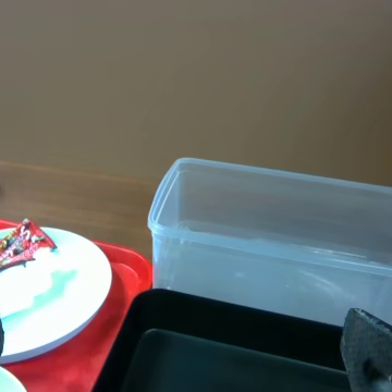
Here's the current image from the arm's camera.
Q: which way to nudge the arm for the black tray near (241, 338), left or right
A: Right, as far as I can tell.
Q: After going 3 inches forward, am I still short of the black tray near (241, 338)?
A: Yep
